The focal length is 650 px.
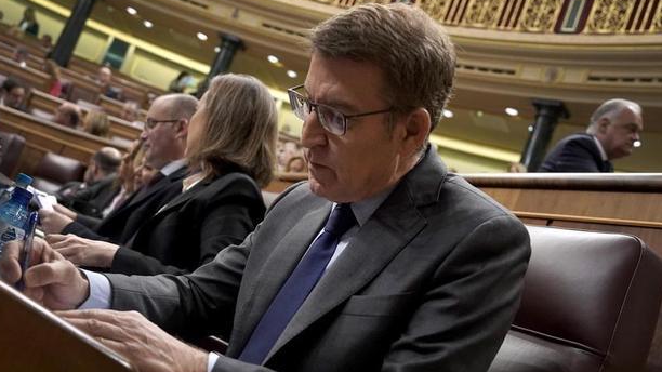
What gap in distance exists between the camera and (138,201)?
7.59 ft

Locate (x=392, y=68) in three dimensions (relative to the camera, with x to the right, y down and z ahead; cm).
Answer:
(10, -19, 105)

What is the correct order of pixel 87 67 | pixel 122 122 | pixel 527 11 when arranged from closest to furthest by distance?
pixel 122 122 < pixel 527 11 < pixel 87 67

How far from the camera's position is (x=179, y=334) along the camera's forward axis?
1246 mm

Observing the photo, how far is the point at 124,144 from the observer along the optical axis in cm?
625

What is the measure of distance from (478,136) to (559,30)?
390 centimetres

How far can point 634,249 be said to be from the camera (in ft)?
3.31

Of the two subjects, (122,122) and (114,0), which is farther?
(114,0)

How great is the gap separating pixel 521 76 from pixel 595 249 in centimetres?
877

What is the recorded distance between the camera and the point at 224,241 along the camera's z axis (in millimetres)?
1736

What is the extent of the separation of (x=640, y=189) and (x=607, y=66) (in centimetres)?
762

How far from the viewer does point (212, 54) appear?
14.6 meters

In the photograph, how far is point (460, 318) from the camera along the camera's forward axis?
892mm

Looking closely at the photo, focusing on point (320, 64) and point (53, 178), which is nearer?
point (320, 64)

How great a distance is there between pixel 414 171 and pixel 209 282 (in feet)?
1.59

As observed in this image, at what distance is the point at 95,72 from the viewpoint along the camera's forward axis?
13.3m

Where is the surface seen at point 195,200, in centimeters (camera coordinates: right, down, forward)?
(-39, 4, 183)

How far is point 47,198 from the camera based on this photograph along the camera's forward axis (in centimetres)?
212

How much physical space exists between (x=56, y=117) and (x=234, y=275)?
5.26m

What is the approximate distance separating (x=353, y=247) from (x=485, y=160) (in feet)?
41.3

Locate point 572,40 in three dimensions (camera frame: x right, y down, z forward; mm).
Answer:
(3122, -1877, 8759)

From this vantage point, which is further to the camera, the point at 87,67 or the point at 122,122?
the point at 87,67

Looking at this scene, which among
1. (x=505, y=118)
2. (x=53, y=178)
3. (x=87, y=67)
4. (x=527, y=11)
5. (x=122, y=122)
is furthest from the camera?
(x=87, y=67)
